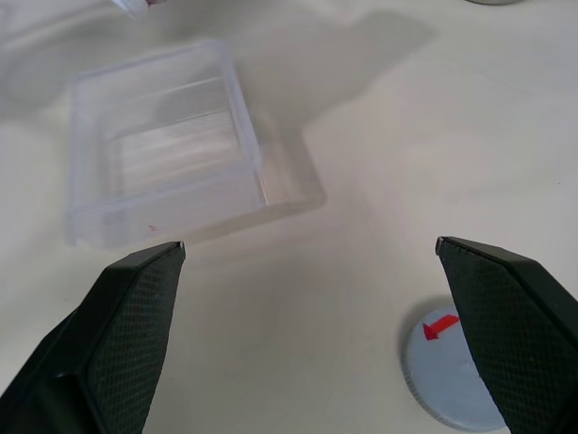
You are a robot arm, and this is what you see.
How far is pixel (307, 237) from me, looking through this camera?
It's 0.215m away.
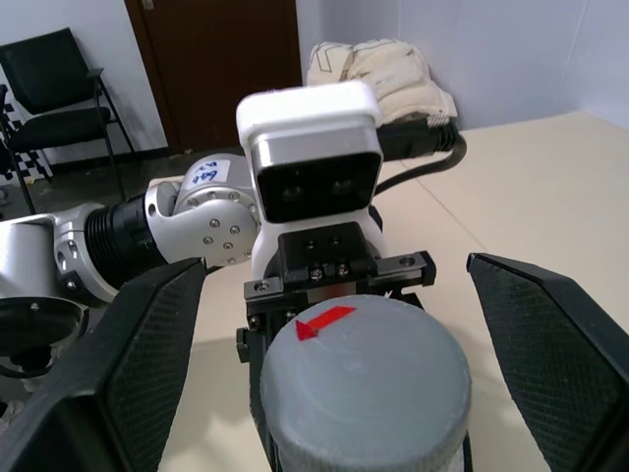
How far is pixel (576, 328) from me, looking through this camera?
It's 0.064m away.
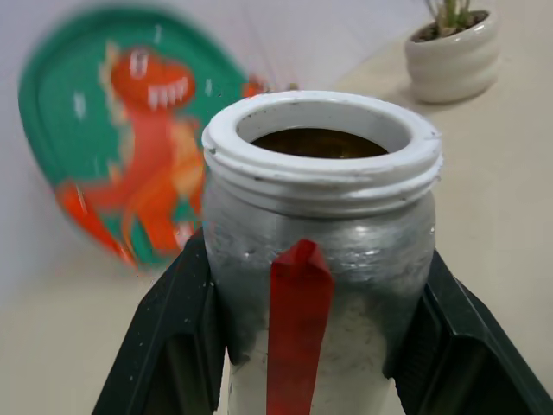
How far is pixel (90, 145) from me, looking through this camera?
It's 0.347m away.
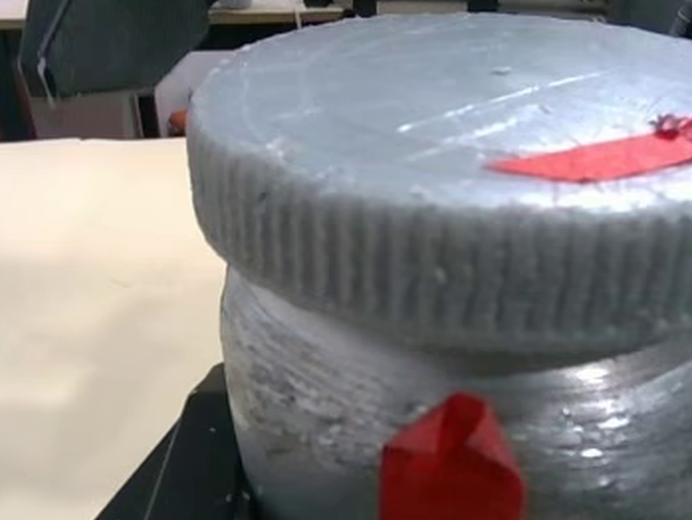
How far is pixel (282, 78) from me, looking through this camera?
It's 0.067m away.
